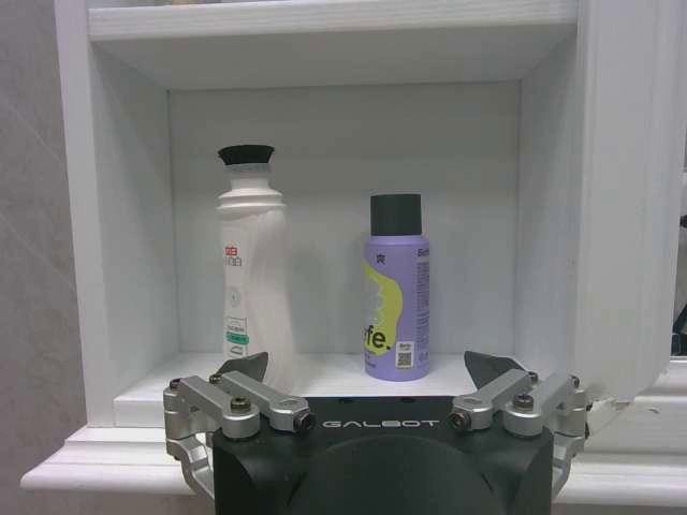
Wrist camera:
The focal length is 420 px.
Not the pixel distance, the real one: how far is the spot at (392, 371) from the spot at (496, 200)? 5.8 inches
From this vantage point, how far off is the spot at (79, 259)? 9.4 inches
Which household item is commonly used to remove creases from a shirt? A clothes iron
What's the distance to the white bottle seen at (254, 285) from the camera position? 9.9 inches
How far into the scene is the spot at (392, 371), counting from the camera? 10.7 inches
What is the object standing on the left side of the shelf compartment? A white bottle
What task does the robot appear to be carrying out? Reaching for items on a shelf
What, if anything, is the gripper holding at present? The gripper is not holding anything.
